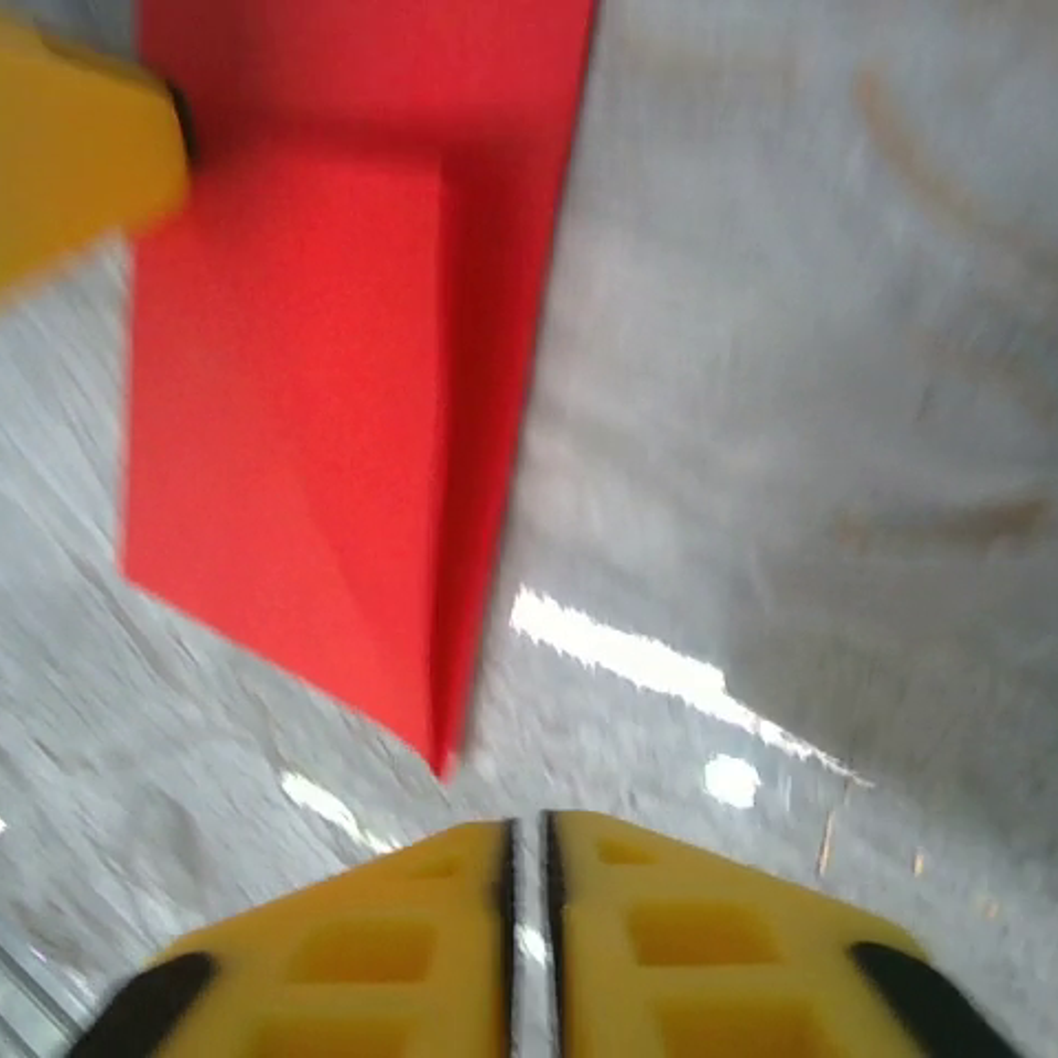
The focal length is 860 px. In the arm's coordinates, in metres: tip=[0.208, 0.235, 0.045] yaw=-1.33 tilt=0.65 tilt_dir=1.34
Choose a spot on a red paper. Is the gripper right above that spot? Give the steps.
Red paper: at (333, 320)
Going straight down, the gripper lands at: (665, 746)
Error right in the image ≈ -0.057 m
Error up in the image ≈ 0.061 m
Image right, in the arm's axes = (cos(yaw), sin(yaw)) = (cos(-1.33), sin(-1.33)) = (0.238, -0.971)
Image up, in the arm's axes = (-sin(yaw), cos(yaw)) = (0.971, 0.238)
Move = error right × image right + error up × image up = -0.057 × (0.238, -0.971) + 0.061 × (0.971, 0.238) = (0.046, 0.070) m
Goal = tip + move = (0.208, 0.235) + (0.046, 0.070) = (0.254, 0.305) m
Length of the move = √(0.046² + 0.070²) = 0.084 m
Lined up (within 0.02 m)? 0.084 ≥ 0.02, so no
